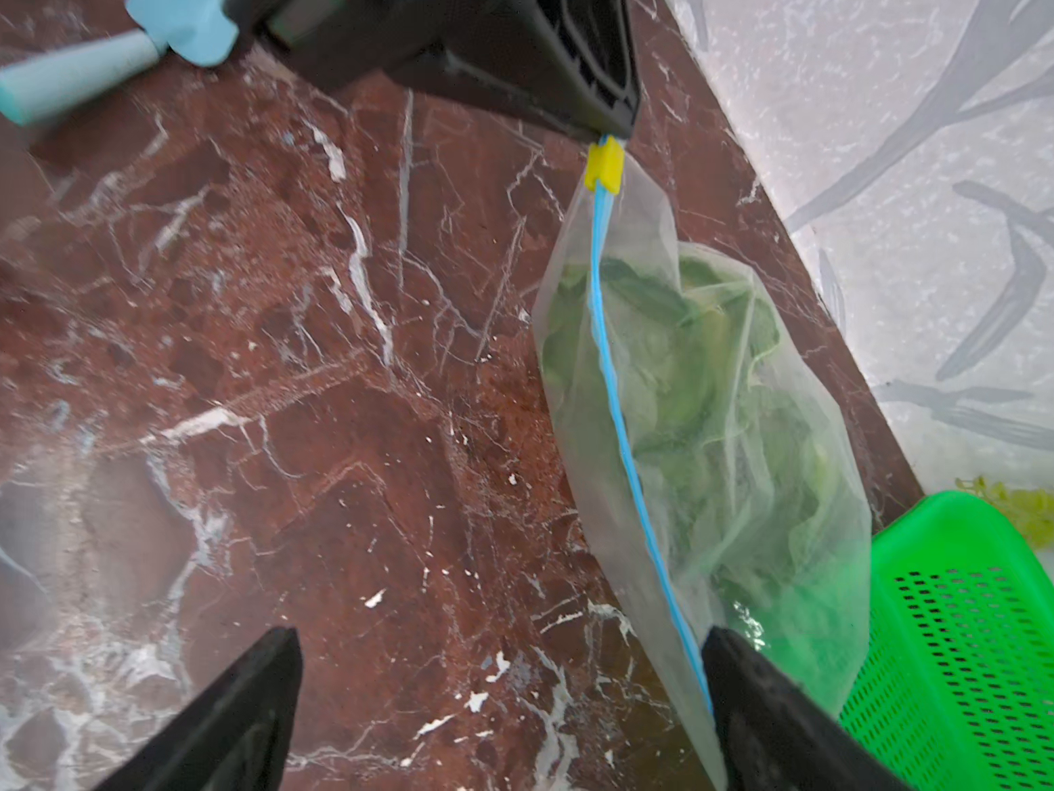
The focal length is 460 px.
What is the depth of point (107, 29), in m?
0.33
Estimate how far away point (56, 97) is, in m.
0.28
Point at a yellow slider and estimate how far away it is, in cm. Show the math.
Pixel: (603, 164)
Edges: (602, 184), (611, 136)
Apparent size = sqrt((611 - 602)^2 + (184 - 136)^2) = 49 px
Physical size: about 1.4 cm
Depth = focal length * physical size / apparent size = 460 * 1.4 / 49 = 13.1 cm
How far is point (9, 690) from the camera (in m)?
0.21
